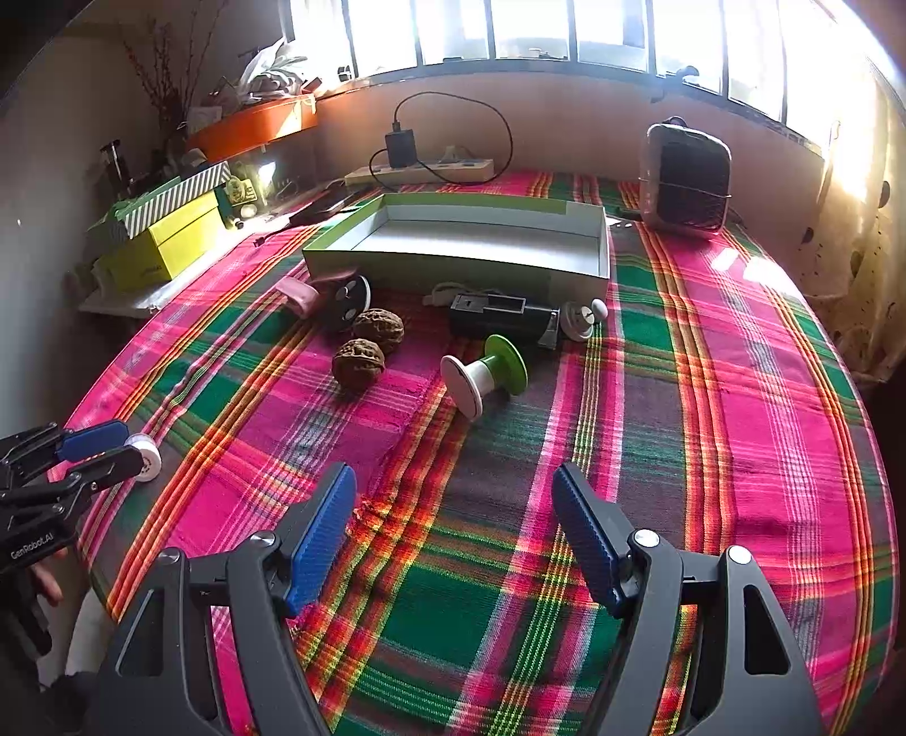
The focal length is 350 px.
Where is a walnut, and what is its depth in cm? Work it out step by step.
Pixel: (357, 364)
Endpoints: (342, 385), (374, 342)
Apparent size = sqrt((374 - 342)**2 + (385 - 342)**2) = 54 px
Physical size ~ 2.9 cm
Distance from the camera = focal length * physical size / apparent size = 350 * 2.9 / 54 = 18.8 cm
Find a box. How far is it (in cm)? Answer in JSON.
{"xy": [193, 239], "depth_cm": 41.1}
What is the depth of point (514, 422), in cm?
17.1
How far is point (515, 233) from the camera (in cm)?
31.8
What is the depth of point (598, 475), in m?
0.145
